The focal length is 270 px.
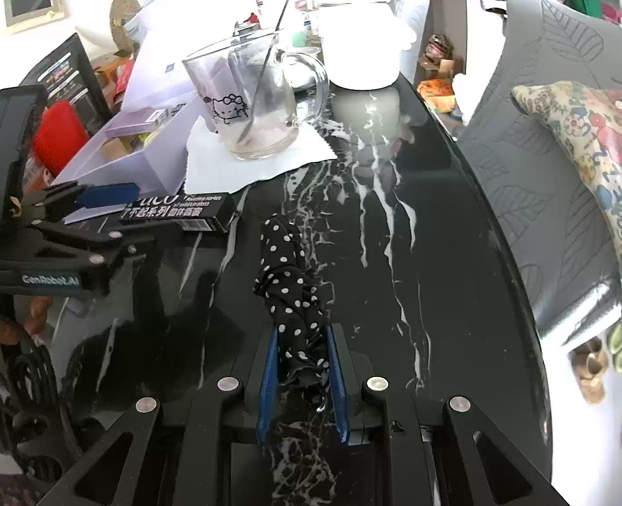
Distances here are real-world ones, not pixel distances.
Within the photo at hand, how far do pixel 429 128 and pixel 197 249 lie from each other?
0.233m

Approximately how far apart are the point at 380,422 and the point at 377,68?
0.338 m

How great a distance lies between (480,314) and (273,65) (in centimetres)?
21.1

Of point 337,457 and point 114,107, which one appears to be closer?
point 337,457

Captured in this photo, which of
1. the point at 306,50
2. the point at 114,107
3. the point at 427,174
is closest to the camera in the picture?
the point at 427,174

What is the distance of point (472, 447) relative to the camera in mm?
46

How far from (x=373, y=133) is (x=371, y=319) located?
177 mm

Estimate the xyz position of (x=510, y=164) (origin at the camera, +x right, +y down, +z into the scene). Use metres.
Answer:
(0.270, -0.120, 0.282)

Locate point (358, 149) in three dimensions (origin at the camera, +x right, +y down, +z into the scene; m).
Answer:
(0.041, -0.088, 0.219)

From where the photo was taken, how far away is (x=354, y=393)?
7.3cm

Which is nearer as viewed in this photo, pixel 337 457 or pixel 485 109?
pixel 337 457

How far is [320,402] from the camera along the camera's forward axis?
11.1 cm

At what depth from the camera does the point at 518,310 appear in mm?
117

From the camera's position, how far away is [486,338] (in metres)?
0.114

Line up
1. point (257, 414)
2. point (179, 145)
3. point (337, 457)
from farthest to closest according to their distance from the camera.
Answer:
point (179, 145) → point (337, 457) → point (257, 414)

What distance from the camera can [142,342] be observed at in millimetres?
144

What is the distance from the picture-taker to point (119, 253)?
4.48 inches

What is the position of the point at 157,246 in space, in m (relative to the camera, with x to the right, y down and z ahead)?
(-0.122, -0.006, 0.193)

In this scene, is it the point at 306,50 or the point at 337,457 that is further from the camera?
the point at 306,50

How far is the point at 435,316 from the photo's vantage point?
4.98 inches

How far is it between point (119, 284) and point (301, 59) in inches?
8.65

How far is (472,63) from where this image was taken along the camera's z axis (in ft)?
4.192

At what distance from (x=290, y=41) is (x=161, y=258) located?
1.347 feet
